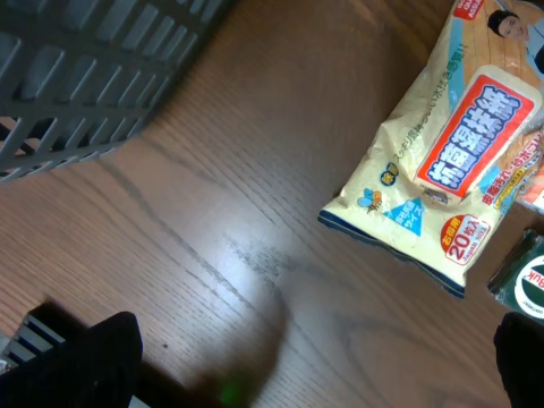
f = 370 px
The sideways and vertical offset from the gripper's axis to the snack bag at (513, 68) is 13 centimeters right and 5 centimeters up.
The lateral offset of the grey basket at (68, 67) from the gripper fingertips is 11 centimeters left.
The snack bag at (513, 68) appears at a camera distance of 24 centimeters.
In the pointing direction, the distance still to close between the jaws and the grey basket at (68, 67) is 11 centimeters.
